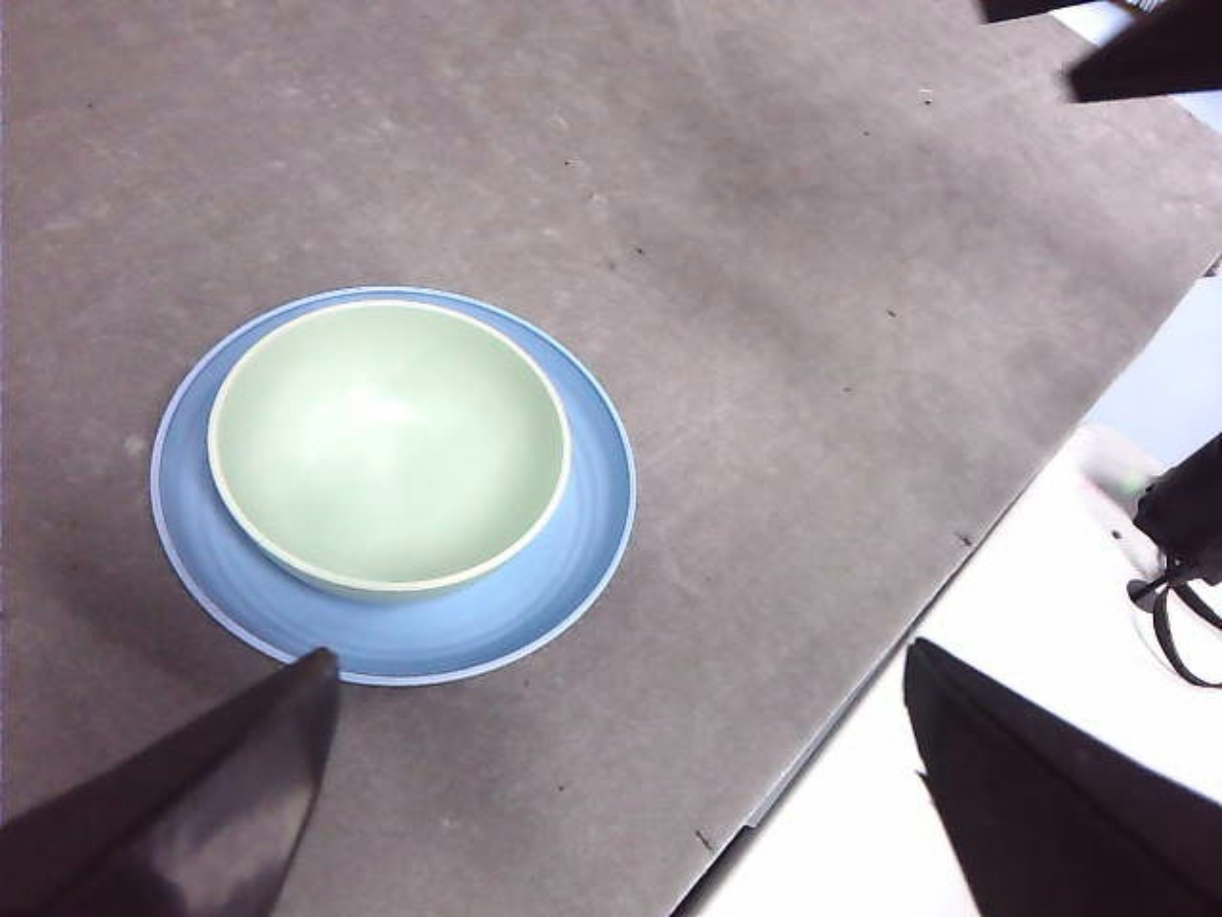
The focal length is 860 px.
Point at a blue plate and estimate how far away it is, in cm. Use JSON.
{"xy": [594, 501], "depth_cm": 40.4}
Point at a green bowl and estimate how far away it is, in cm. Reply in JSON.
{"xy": [380, 438], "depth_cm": 40.1}
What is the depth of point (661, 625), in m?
0.393
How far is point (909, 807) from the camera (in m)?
0.378
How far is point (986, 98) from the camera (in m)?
0.735
